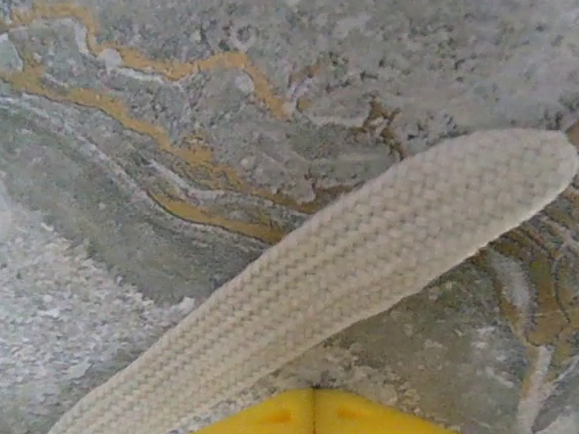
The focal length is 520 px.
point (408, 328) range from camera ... 3.3 inches.
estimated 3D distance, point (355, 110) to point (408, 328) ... 1.4 inches.
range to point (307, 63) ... 2.8 inches.
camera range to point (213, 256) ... 3.4 inches.
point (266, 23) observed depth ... 2.7 inches.
